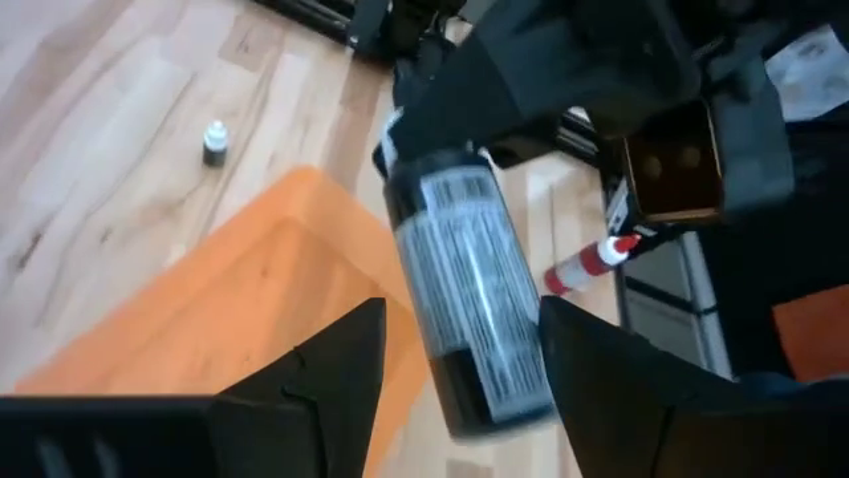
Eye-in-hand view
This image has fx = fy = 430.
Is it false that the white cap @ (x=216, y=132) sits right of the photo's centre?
yes
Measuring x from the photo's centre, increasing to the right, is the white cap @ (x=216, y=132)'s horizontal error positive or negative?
negative
